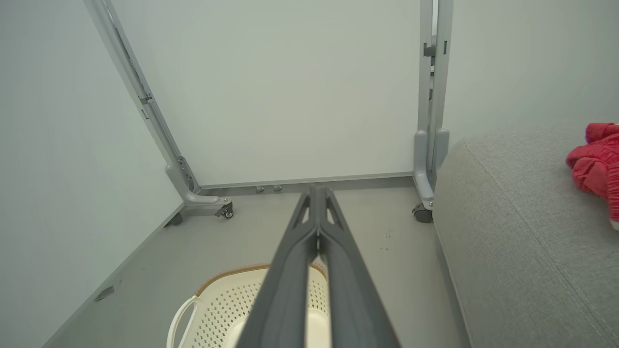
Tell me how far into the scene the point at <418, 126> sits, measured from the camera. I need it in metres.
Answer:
0.787
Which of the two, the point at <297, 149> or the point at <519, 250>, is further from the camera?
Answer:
point at <297, 149>
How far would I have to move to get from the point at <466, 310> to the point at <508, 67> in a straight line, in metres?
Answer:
0.665
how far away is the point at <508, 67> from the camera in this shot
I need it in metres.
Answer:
0.650
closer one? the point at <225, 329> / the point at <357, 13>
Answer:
point at <225, 329>
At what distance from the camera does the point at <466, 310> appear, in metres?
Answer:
0.379
